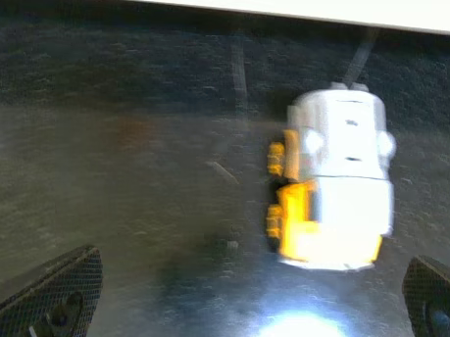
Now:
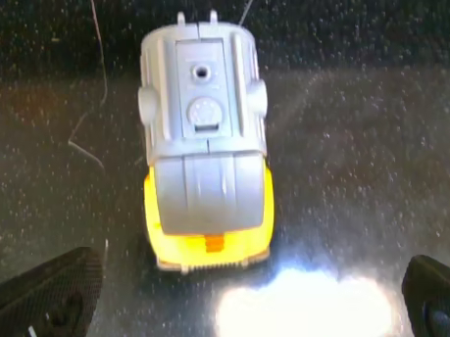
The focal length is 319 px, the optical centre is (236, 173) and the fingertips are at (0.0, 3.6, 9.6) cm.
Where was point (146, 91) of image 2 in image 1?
[312, 130]
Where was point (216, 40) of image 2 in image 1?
[362, 103]
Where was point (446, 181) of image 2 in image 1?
out of view
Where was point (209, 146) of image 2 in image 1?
[354, 172]
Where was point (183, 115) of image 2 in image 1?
[338, 149]
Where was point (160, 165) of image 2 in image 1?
[321, 180]
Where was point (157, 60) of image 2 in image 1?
[320, 111]
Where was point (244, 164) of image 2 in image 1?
[378, 186]
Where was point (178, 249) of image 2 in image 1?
[312, 245]
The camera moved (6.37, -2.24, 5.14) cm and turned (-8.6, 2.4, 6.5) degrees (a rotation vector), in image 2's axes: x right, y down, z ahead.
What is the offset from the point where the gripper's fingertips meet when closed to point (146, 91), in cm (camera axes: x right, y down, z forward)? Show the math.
In image 1: (312, 130)
Lens distortion: small
Corrected for the turn = (312, 130) rotated by (8.6, -2.4, -6.5) degrees = (292, 73)
Shift in x = 292 - 146 = 146 px
Pixels from centre = 292 - 236 = 56 px
Depth = (focal length × move right - pixels from centre × move ahead) / shift = (319 × 6.37 - 56 × 5.14) / 146 = (2032.03 - 287.84) / 146 = 1744.19 / 146 = 11.9 cm
Right of the camera = (x - centre x) × depth / focal length = (146 - 236) × 11.9 / 319 = -3.4 cm
Down from the camera = (y - centre y) × depth / focal length = (91 - 173) × 11.9 / 319 = -3.1 cm
From the fingertips = (right, down, depth) - fingertips = (-3.4, -3.1, 11.9) - (0.0, 3.6, 9.6) = (-3.4, -6.7, 2.3) cm
Between the fingers? no
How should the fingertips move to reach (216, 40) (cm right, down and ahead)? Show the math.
In image 1: (362, 103)
Lens distortion: small
Corrected for the turn = (362, 103) rotated by (8.6, -2.4, -6.5) degrees = (341, 38)
Shift in x = 341 - 216 = 125 px
Pixels from centre = 341 - 236 = 105 px
Depth = (focal length × move right - pixels from centre × move ahead) / shift = (319 × 6.37 - 105 × 5.14) / 125 = (2032.03 - 539.7) / 125 = 1492.33 / 125 = 11.9 cm
Right of the camera = (x - centre x) × depth / focal length = (216 - 236) × 11.9 / 319 = -0.7 cm
Down from the camera = (y - centre y) × depth / focal length = (40 - 173) × 11.9 / 319 = -5.0 cm
From the fingertips = (right, down, depth) - fingertips = (-0.7, -5.0, 11.9) - (0.0, 3.6, 9.6) = (-0.7, -8.6, 2.3) cm
Between the fingers? no
